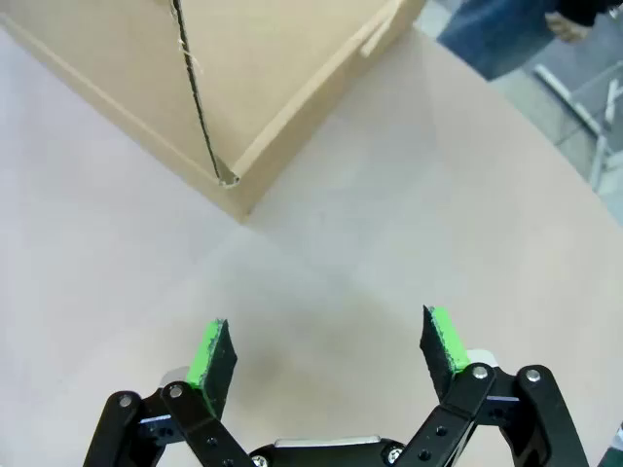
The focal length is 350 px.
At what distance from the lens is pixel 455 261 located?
10.34 inches

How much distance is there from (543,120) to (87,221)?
5.530 ft

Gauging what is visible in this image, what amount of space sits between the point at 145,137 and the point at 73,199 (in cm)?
8.2

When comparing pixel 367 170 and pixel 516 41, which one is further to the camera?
pixel 516 41

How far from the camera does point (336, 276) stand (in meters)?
0.249

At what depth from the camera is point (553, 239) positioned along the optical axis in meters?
0.279

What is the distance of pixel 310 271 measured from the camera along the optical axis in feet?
0.812

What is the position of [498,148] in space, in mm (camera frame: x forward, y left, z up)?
(282, -168, 84)

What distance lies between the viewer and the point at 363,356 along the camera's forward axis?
0.245 m

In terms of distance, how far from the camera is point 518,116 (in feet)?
0.954

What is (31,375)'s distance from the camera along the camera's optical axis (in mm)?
210

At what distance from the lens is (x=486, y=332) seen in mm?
259

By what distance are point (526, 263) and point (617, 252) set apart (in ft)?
0.525

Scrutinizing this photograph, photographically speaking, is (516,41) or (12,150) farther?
(516,41)

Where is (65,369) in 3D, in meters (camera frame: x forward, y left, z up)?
(0.216, 0.192, -0.099)

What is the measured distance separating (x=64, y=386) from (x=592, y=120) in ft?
6.792

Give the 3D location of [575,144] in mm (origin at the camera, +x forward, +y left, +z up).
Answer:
(1302, -1246, 460)

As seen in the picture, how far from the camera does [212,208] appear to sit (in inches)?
9.60

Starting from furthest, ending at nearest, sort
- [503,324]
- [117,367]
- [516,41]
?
1. [516,41]
2. [503,324]
3. [117,367]

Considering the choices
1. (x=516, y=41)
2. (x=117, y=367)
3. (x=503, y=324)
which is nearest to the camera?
(x=117, y=367)

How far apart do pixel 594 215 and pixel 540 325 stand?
0.470ft

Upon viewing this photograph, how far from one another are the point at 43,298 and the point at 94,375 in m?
0.073
